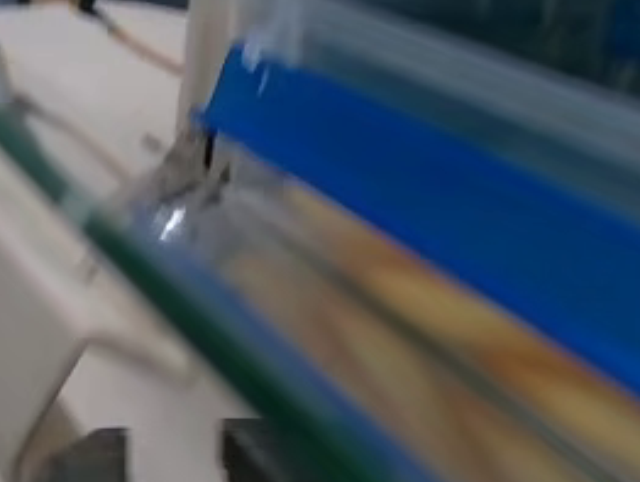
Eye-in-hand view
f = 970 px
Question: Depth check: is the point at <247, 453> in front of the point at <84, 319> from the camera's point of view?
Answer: yes

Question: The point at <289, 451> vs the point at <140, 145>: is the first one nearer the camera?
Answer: yes

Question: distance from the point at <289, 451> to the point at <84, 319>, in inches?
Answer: around 1.5 inches

